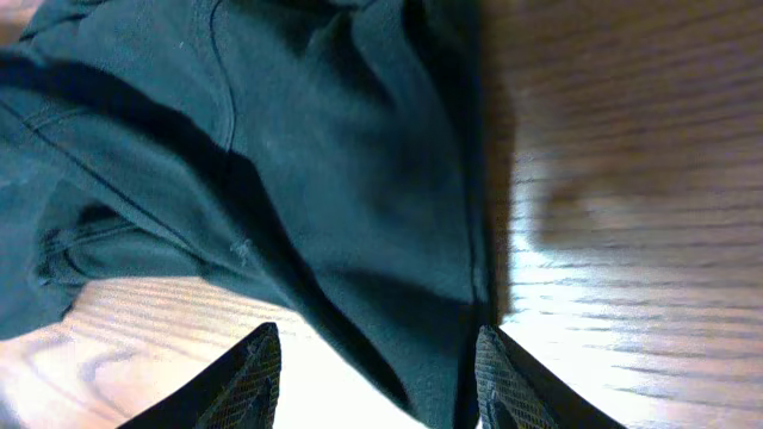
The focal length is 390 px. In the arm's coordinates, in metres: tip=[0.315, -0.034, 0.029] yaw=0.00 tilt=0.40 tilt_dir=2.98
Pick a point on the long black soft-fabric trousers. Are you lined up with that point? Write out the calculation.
Long black soft-fabric trousers: at (242, 138)
Going straight down, the gripper lands at: (420, 283)
Error right in the image ≈ -0.070 m
Error up in the image ≈ 0.041 m
Image right, in the arm's axes = (cos(yaw), sin(yaw)) = (cos(0.00), sin(0.00)) = (1.000, 0.000)
Image up, in the arm's axes = (-sin(yaw), cos(yaw)) = (0.000, 1.000)
Move = error right * image right + error up * image up = -0.070 * (1.000, 0.000) + 0.041 * (0.000, 1.000) = (-0.070, 0.041) m
Goal = tip + move = (0.315, -0.034) + (-0.070, 0.041) = (0.245, 0.007) m
Distance to move = sqrt((-0.070)^2 + 0.041^2) = 0.081 m
Lined up (within 0.02 m)? 0.081 >= 0.02, so no
